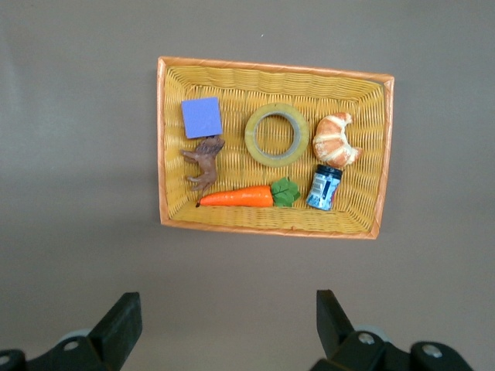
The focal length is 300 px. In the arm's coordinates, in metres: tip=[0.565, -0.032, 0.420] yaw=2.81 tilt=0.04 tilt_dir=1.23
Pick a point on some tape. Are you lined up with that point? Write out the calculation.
Tape: pixel (282, 110)
Going straight down, the gripper lands at: (241, 184)
Gap right in the image: about 0.072 m
Gap up in the image: about 0.134 m
Image right, in the arm's axes = (cos(yaw), sin(yaw)) = (cos(2.81), sin(2.81)) = (-0.946, 0.326)
Image up, in the arm's axes = (-sin(yaw), cos(yaw)) = (-0.326, -0.946)
Move = gap right * image right + gap up * image up = 0.072 * (-0.946, 0.326) + 0.134 * (-0.326, -0.946) = (-0.112, -0.103) m
New position = tip + move = (0.565, -0.032) + (-0.112, -0.103) = (0.453, -0.135) m
Length of the move = sqrt((-0.112)^2 + (-0.103)^2) = 0.152 m
Lined up (within 0.02 m)? 0.152 >= 0.02, so no
